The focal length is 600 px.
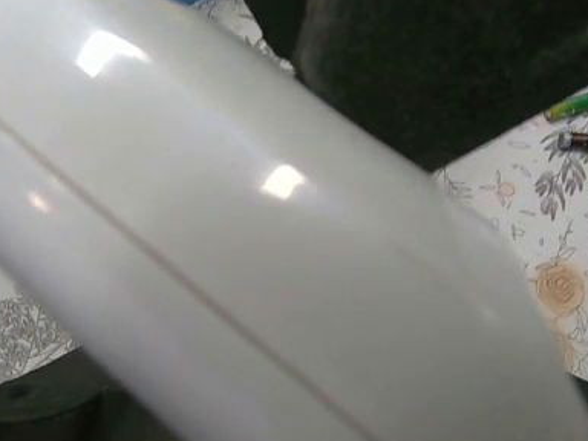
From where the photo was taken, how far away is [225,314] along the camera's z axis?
0.037m

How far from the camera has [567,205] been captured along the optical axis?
13.56 inches

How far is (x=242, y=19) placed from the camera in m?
0.408

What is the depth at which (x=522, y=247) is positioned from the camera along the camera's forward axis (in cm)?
33.1

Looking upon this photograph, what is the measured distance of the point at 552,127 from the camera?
371 millimetres

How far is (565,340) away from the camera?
0.306m

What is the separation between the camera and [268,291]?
0.036m

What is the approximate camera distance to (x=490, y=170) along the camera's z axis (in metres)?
0.355
